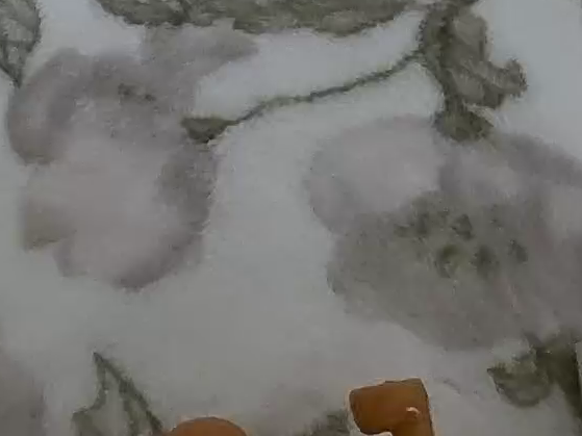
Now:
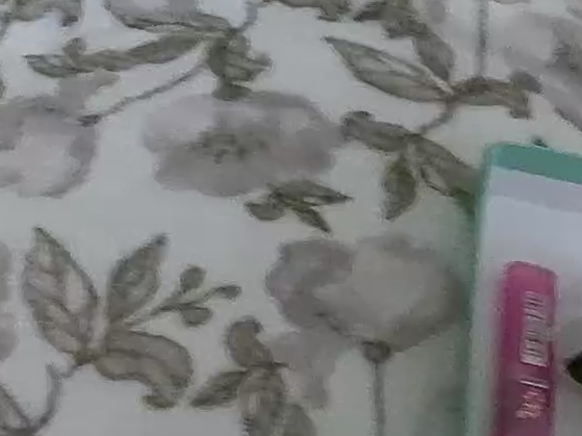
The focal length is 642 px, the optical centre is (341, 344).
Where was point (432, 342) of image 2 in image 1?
out of view
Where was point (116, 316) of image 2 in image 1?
out of view
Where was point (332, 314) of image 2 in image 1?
out of view
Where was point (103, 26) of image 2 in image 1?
out of view
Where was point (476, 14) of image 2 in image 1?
out of view
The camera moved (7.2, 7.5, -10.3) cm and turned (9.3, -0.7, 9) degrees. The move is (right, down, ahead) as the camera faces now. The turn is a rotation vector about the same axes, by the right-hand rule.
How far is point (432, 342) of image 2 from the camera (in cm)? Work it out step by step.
Match in image 1: out of view, so can't triangulate
Estimated depth ≈ 22.1 cm
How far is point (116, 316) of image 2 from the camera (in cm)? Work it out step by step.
Match in image 1: out of view, so can't triangulate
Estimated depth ≈ 21.5 cm
